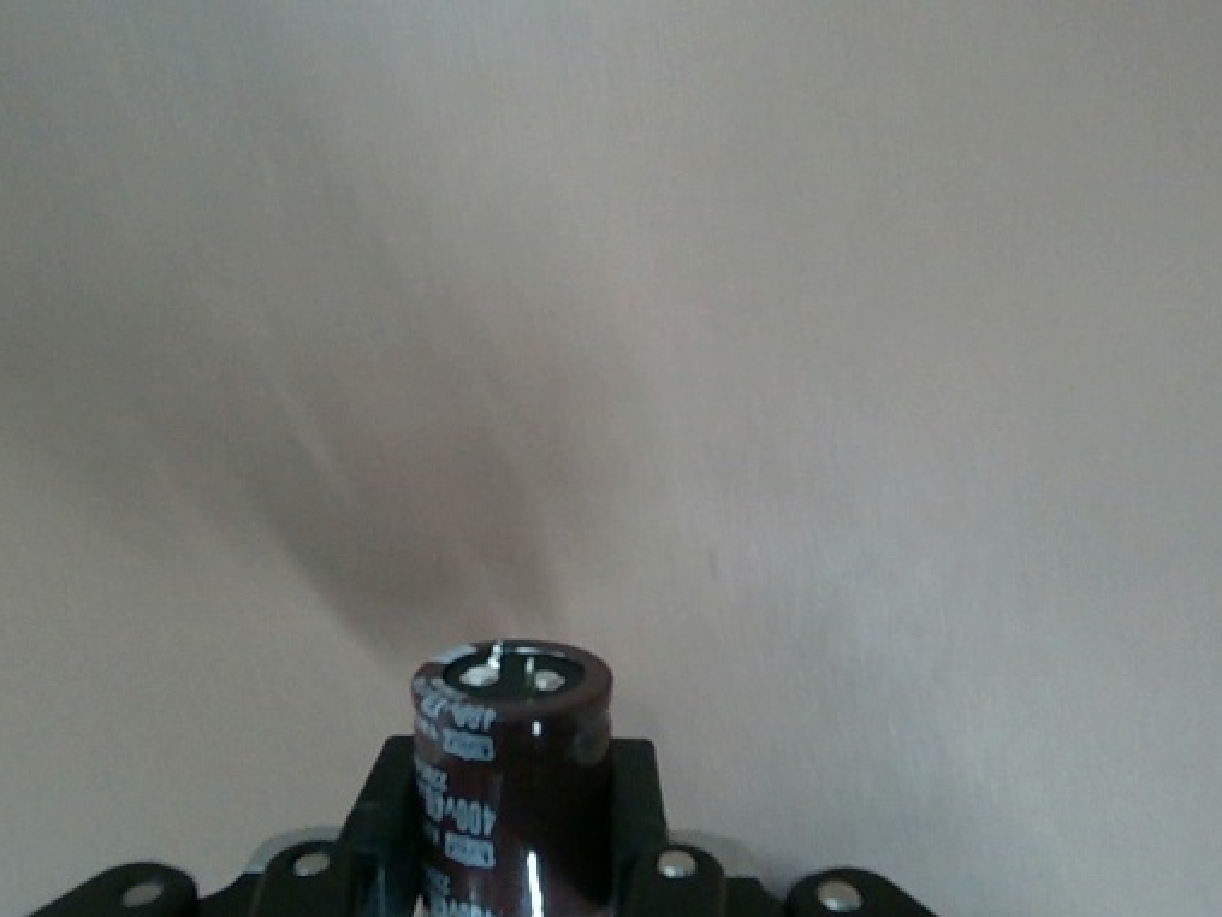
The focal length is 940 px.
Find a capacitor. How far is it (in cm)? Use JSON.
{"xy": [511, 725], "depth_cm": 12.6}
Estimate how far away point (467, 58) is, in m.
0.175
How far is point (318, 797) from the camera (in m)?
0.210
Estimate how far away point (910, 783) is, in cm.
20.9
